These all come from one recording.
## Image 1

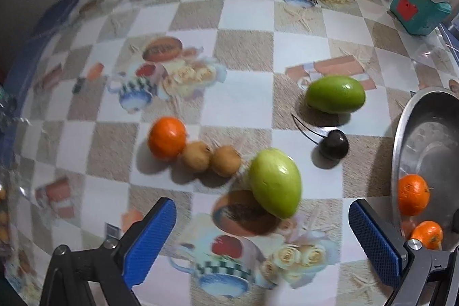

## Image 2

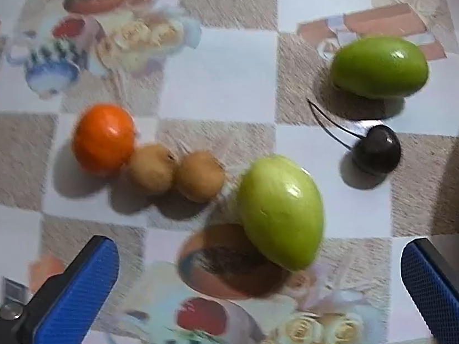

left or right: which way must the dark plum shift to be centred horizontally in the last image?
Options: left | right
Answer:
left
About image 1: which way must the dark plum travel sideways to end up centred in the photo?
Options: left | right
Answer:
left
